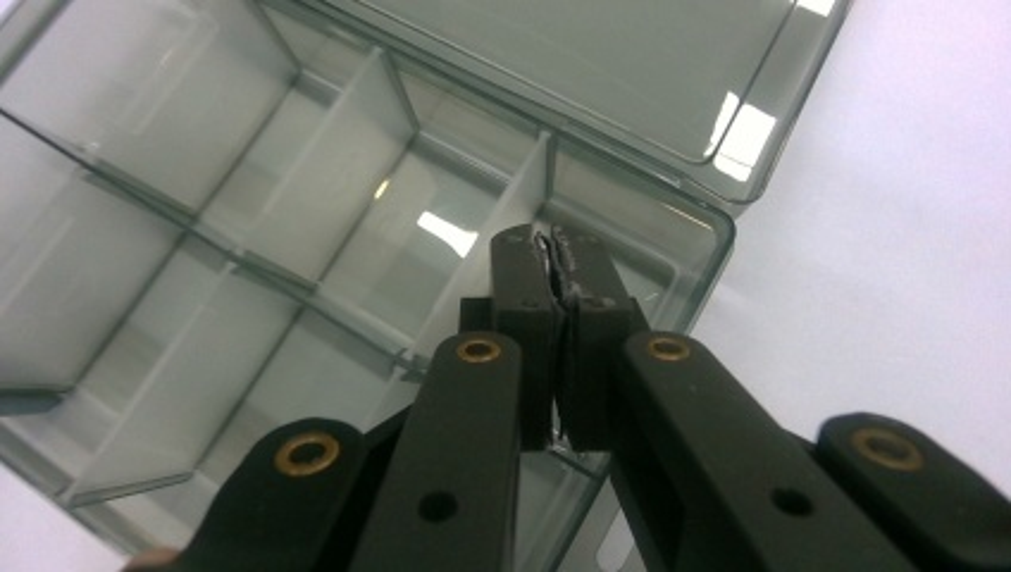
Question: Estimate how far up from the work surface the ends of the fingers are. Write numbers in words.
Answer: four centimetres

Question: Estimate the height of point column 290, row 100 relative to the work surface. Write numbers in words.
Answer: zero centimetres

